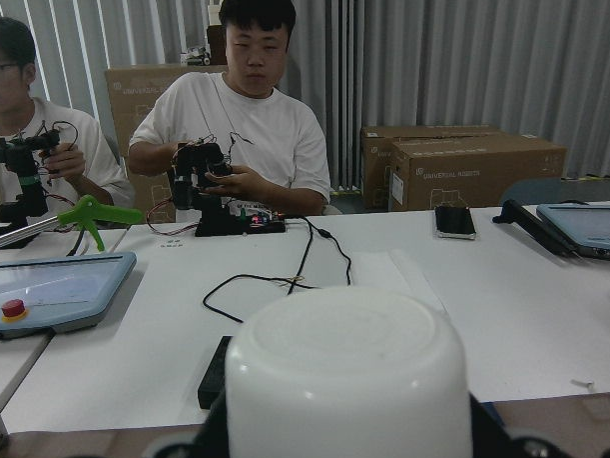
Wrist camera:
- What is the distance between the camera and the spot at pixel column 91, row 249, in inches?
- 37.7 inches
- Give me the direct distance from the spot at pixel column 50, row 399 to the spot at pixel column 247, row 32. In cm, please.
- 98.5 centimeters
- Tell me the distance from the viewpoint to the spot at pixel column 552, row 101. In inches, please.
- 128.8 inches
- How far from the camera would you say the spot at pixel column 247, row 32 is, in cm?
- 122.0 centimeters
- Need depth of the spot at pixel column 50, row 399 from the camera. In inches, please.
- 22.7 inches
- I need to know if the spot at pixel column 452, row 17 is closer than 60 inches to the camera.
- Nope
